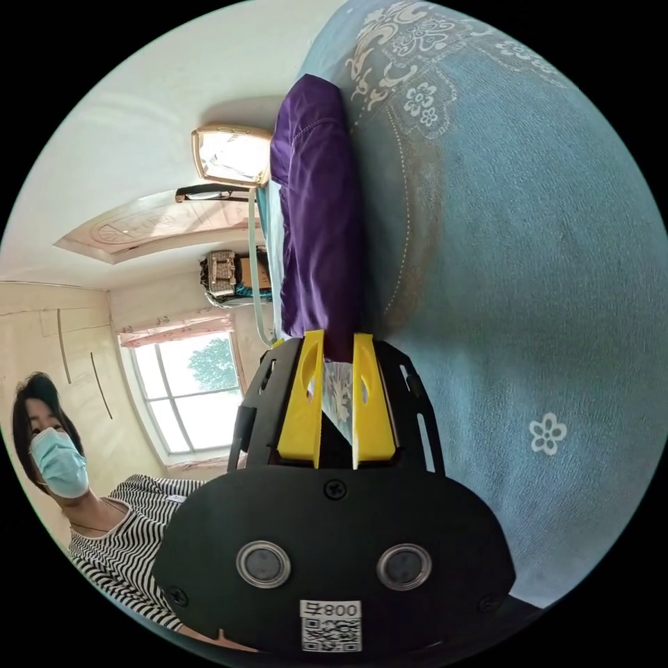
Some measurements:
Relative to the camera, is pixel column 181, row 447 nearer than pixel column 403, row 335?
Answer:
no
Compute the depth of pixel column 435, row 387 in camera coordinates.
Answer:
approx. 0.15 m
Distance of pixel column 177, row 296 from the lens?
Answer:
approx. 2.71 m
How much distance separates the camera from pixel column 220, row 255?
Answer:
approx. 2.16 m
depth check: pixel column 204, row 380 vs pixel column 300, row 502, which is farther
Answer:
pixel column 204, row 380
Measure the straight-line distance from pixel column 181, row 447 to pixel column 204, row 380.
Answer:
approx. 1.96 m
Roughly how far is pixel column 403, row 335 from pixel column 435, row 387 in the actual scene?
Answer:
approx. 0.06 m
